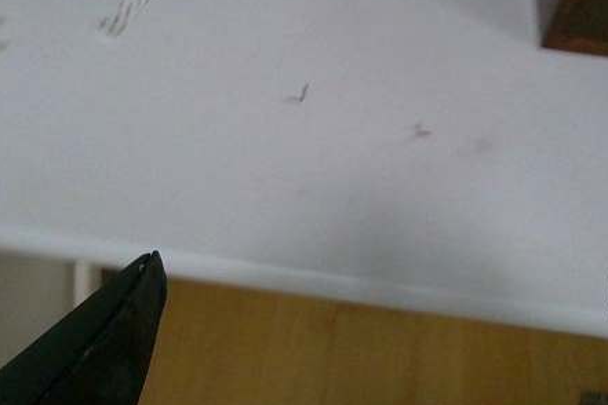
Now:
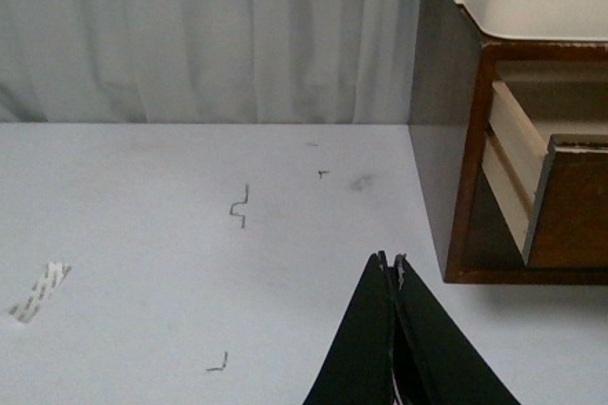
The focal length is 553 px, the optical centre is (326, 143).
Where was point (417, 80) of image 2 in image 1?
out of view
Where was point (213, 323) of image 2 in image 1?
[294, 57]
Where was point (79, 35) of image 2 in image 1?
out of view
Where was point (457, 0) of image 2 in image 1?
out of view
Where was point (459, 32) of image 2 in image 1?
out of view
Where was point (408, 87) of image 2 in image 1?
out of view
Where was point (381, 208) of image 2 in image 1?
out of view
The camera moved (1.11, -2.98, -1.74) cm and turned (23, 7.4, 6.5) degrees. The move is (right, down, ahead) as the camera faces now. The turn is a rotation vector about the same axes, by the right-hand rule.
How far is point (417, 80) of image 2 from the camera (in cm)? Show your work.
In image 1: out of view, so can't triangulate
Estimated depth ≈ 62.3 cm
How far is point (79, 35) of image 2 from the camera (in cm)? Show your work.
In image 1: out of view, so can't triangulate
Estimated depth ≈ 60.8 cm
